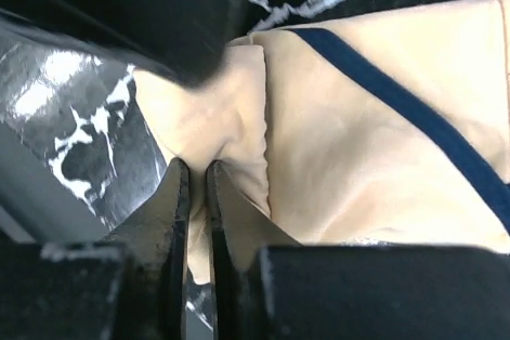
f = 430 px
Prompt: What's the horizontal offset of the underwear @ [363, 154] from the tool tip in this view? Answer in a sentence.
Response: The horizontal offset in the image from the tool tip to the underwear @ [363, 154] is 5.5 cm right.

